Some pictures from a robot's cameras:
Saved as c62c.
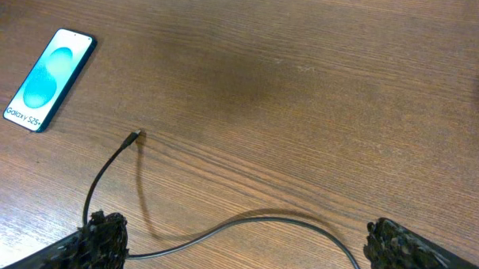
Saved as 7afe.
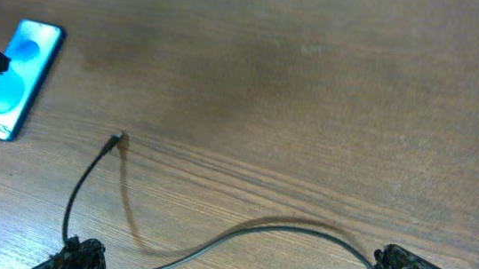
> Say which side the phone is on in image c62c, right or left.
left
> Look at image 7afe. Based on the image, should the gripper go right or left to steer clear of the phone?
right
